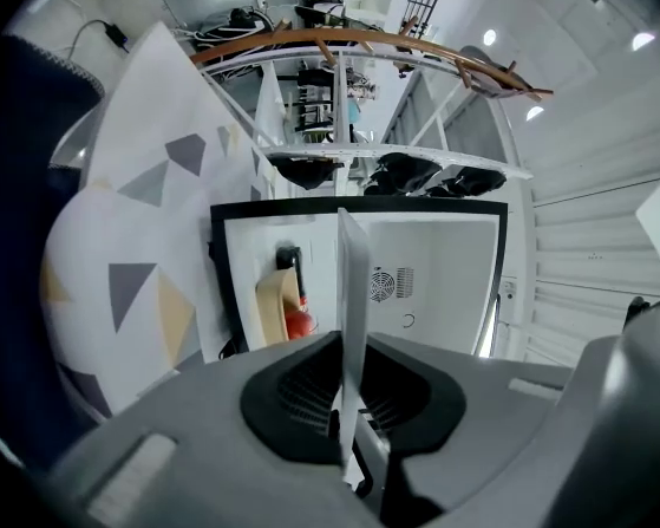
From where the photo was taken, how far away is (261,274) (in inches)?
12.17

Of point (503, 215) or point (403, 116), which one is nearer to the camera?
point (503, 215)

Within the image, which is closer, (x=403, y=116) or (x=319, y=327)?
(x=319, y=327)

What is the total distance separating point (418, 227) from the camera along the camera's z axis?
16.41 inches

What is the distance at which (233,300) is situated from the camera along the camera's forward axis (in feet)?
0.810

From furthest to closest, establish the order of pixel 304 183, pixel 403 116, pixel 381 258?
1. pixel 403 116
2. pixel 304 183
3. pixel 381 258

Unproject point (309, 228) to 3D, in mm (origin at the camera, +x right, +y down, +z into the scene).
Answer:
(-50, -86, 428)

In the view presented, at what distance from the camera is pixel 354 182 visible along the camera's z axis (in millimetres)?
1199

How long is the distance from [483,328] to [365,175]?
116.2cm

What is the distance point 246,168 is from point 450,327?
59.7 cm

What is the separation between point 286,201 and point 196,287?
0.172m

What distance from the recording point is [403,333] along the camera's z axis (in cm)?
51.1

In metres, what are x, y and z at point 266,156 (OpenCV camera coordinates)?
(-0.236, -0.379, 0.557)

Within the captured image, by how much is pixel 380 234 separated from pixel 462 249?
19.4 cm

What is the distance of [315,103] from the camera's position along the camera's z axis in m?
1.483

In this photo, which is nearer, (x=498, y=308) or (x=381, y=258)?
(x=381, y=258)

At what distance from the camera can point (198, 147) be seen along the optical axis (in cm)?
19.9

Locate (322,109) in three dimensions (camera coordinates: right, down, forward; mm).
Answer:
(-207, -3110, 2839)

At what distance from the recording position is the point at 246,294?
0.263 m

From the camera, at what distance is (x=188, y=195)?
0.197 meters

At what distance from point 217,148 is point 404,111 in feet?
4.007

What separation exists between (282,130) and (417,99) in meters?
0.834

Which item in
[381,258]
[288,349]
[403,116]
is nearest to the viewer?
[288,349]
